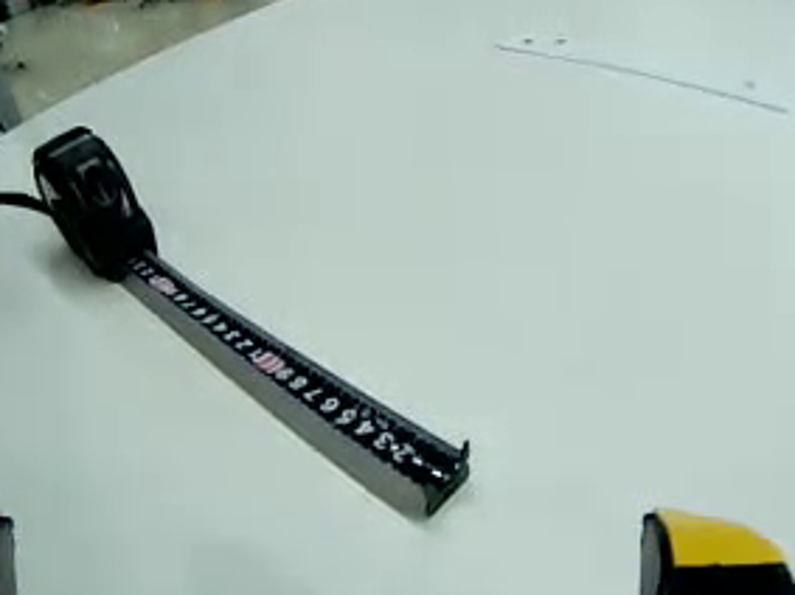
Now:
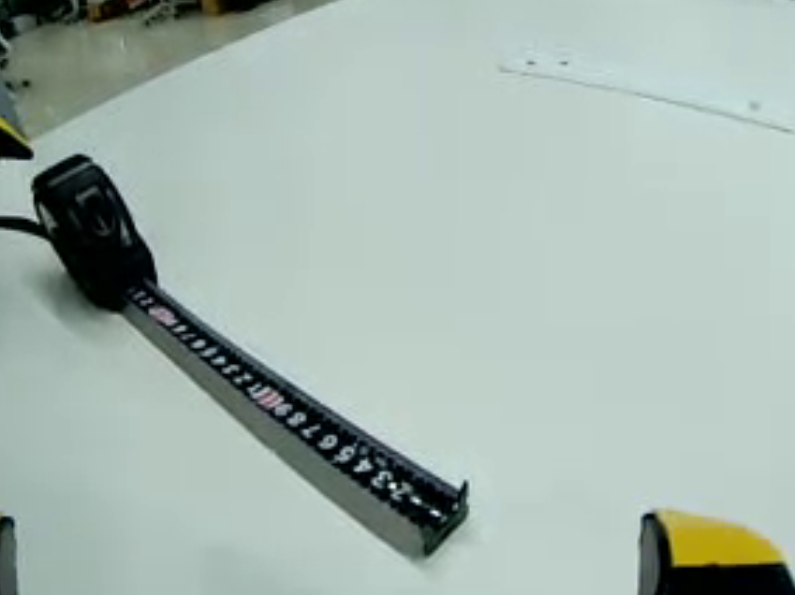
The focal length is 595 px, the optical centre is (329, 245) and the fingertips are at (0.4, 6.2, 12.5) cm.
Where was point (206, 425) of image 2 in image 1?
[206, 391]
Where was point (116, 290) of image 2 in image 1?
[117, 260]
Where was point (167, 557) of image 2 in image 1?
[162, 522]
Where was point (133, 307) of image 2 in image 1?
[134, 277]
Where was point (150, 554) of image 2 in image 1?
[151, 518]
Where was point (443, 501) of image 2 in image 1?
[445, 461]
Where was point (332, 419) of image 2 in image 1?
[334, 382]
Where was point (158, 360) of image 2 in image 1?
[159, 328]
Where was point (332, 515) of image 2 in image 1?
[333, 476]
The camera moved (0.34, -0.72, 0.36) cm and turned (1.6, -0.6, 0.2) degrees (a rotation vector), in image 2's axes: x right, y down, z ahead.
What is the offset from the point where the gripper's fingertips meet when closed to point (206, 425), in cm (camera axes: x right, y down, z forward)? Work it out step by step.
In image 1: (206, 391)
Lens distortion: too large to triangulate
Estimated depth: about 26.4 cm
Right of the camera: about -5.7 cm
Down from the camera: about 8.4 cm
From the fingertips = (right, down, depth) - fingertips = (-5.7, 8.4, 26.4) - (0.4, 6.2, 12.5) = (-6.1, 2.2, 13.9) cm
Between the fingers? no
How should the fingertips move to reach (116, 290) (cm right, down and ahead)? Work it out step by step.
In image 1: (117, 260)
Lens distortion: small
Corrected for the turn = (117, 260) rotated by (-1.6, 0.6, -0.2) degrees = (124, 277)
Disparity in y = 277 - 290 = -13 px
Pixels from centre = 277 - 245 = 32 px
Depth = (focal length * move down - pixels from centre * move ahead) / disparity = (595 * (-0.72) - 32 * 0.36) / (-13) = (-428.4 - 11.52) / (-13) = -439.92 / (-13) = 33.8 cm
Right of the camera: about -12.7 cm
Down from the camera: about 2.7 cm
From the fingertips = (right, down, depth) - fingertips = (-12.7, 2.7, 33.8) - (0.4, 6.2, 12.5) = (-13.1, -3.5, 21.3) cm
Between the fingers? no
